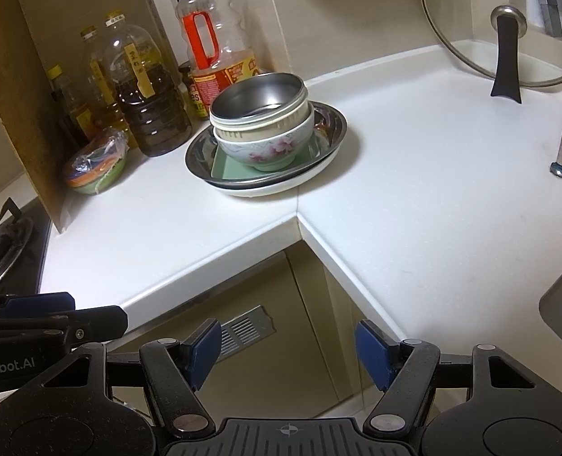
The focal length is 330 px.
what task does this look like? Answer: Probably stacking or unstacking dishes
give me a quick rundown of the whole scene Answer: A gripper with two dark blue fingertips is open in front of a corner kitchen counter, with nothing held between its fingers. A stack of bowls and plates sits near the corner, with bottles of dark liquid and a clear plastic container with a red handle behind it. Beige cabinets are below, and part of a glass lid with a black handle shows at the upper right.
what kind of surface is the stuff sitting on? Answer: White kitchen countertop
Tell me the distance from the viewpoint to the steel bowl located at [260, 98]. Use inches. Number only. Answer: 16.2
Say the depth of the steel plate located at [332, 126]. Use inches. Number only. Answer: 16.7
